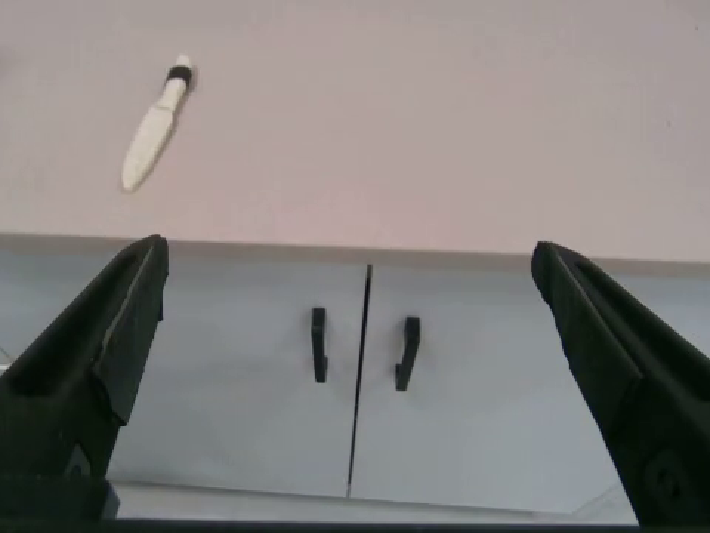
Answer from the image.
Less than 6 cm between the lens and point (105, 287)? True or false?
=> False
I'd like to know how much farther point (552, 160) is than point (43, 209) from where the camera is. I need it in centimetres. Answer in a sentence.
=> Point (552, 160) is more remote from the camera than point (43, 209) by 6.7 cm.
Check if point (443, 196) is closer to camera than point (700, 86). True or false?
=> True
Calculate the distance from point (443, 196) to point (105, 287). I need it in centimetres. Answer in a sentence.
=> From point (443, 196) to point (105, 287) it is 30.9 cm.
